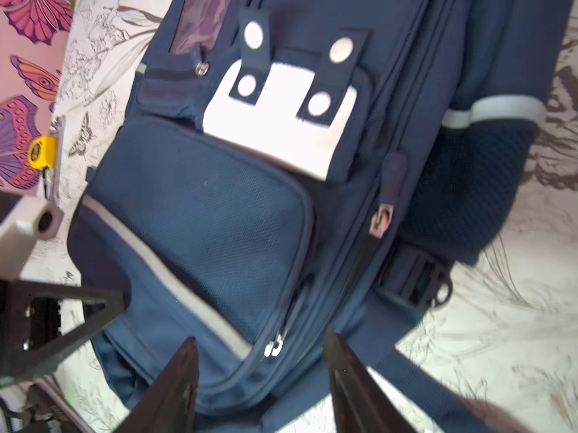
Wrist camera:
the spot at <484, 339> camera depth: 18.7cm
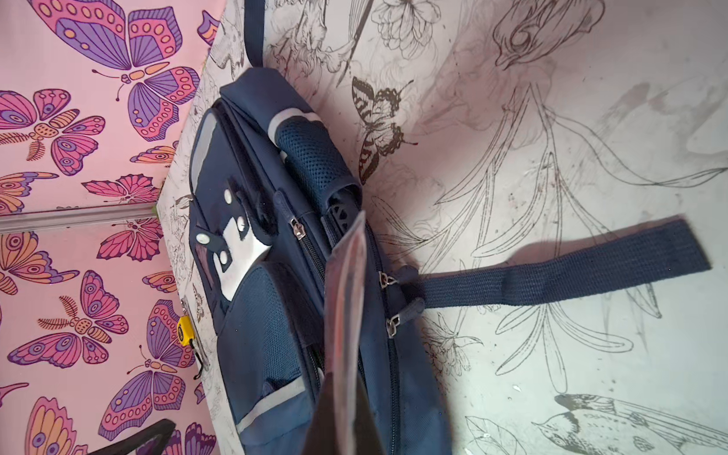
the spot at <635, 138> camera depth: 16.0cm
